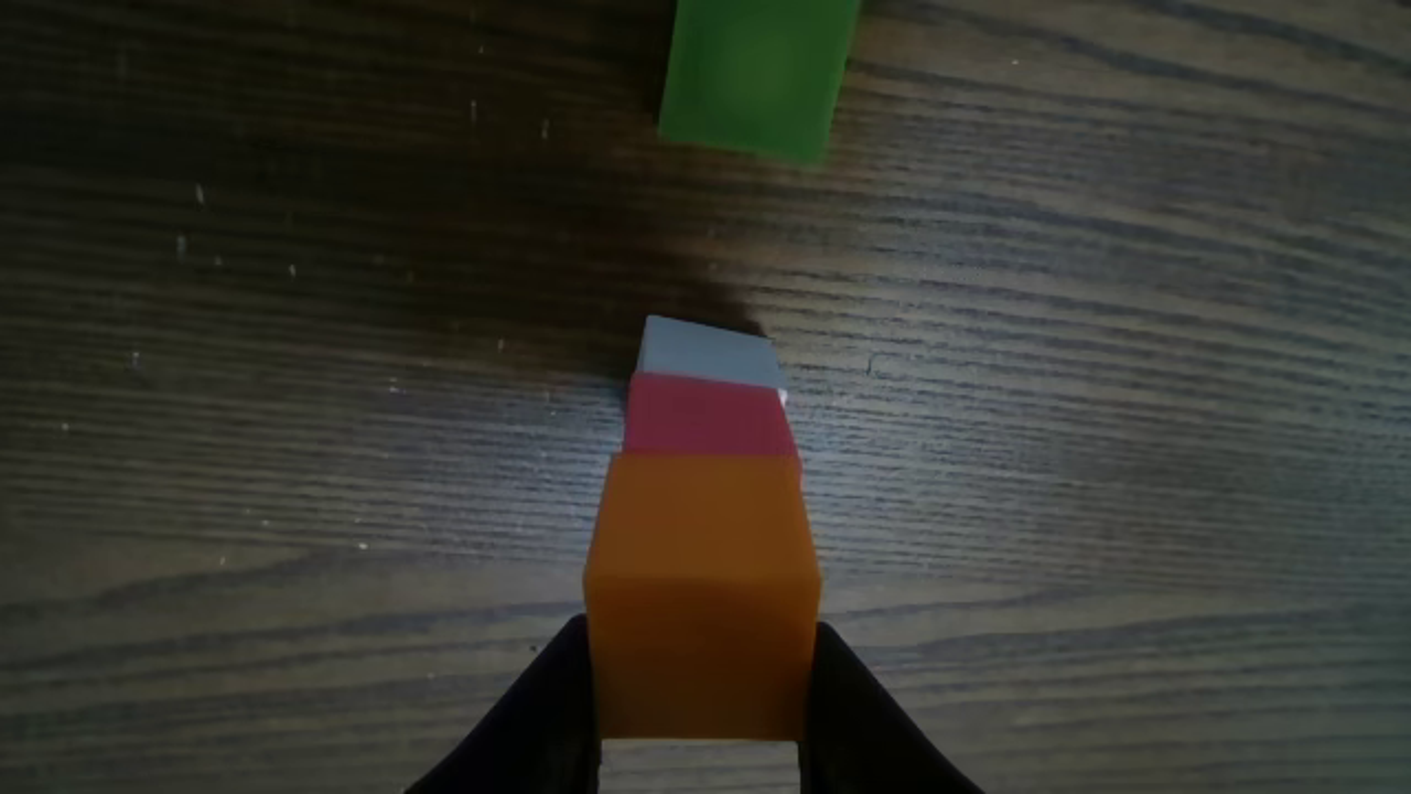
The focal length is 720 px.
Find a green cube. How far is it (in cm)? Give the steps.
Position in the image: (757, 80)
Edges: (670, 55), (840, 83)
Size in the image = sqrt((840 - 670)**2 + (83 - 55)**2) = 172 px
Actual size ~ 2.5 cm
Distance = focal length * actual size / size in the image = 720 * 2.5 / 172 = 10.5 cm
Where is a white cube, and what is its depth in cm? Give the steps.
Position in the image: (711, 351)
Edges: (642, 344), (777, 364)
Size in the image = sqrt((777 - 642)**2 + (364 - 344)**2) = 136 px
Actual size ~ 2.6 cm
Distance = focal length * actual size / size in the image = 720 * 2.6 / 136 = 13.8 cm
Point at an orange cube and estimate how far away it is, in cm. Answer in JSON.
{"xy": [704, 561], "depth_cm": 8.1}
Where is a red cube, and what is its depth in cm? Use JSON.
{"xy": [711, 415], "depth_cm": 11.6}
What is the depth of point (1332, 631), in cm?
18.9
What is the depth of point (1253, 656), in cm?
19.1
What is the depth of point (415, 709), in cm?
18.4
